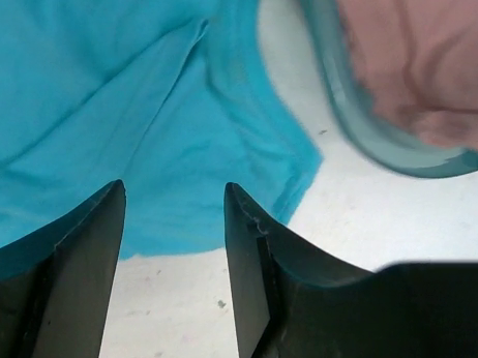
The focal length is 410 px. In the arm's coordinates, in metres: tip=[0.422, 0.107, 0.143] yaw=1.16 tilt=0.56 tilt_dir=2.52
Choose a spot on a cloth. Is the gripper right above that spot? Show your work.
Cloth: at (58, 41)
Spot straight below the gripper: (157, 110)
Error right in the image ≈ -0.059 m
Error up in the image ≈ 0.044 m
Image right, in the arm's axes = (cos(yaw), sin(yaw)) = (cos(1.16), sin(1.16)) = (0.399, 0.917)
Image up, in the arm's axes = (-sin(yaw), cos(yaw)) = (-0.917, 0.399)
Move = error right × image right + error up × image up = -0.059 × (0.399, 0.917) + 0.044 × (-0.917, 0.399) = (-0.064, -0.037) m
New position = tip + move = (0.422, 0.107) + (-0.064, -0.037) = (0.358, 0.070) m
Length of the move = √((-0.064)² + (-0.037)²) = 0.074 m
Lined up (within 0.02 m)? 0.074 ≥ 0.02, so no
